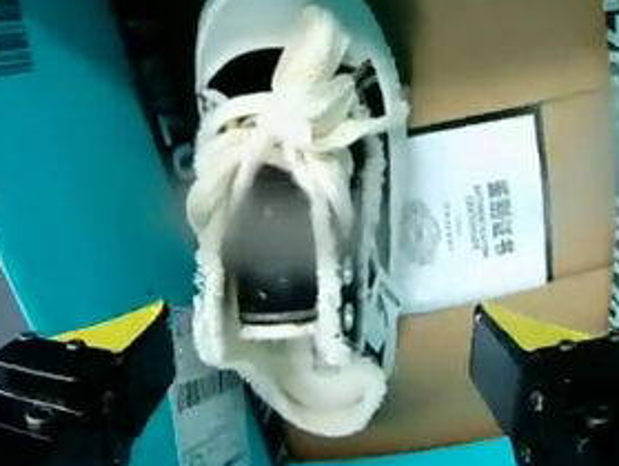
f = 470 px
measured depth of the printed white card at (475, 211) (meters) = 0.261
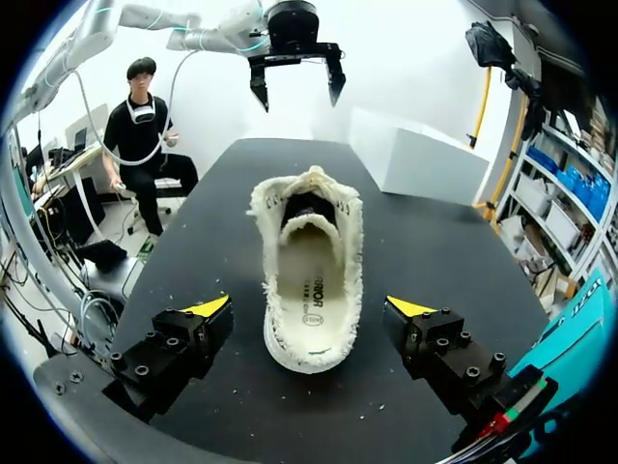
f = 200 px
measured depth of the point at (464, 218) (meters) = 0.368
